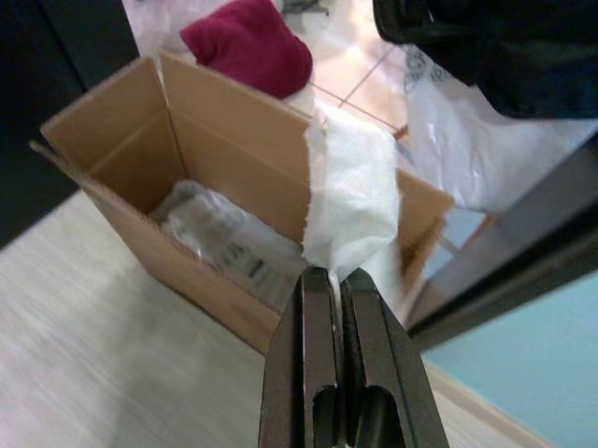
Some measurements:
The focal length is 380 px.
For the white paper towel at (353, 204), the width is 0.9 inches.
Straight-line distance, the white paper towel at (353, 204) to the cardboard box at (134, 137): 20.1 inches.
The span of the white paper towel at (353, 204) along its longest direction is 1.6 inches.
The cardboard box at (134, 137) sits 20.8 inches from the camera.
